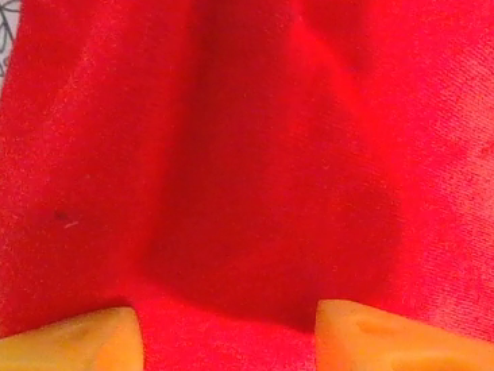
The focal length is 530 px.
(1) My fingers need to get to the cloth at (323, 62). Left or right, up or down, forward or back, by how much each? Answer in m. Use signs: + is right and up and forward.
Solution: (+0.02, +0.04, +0.01)
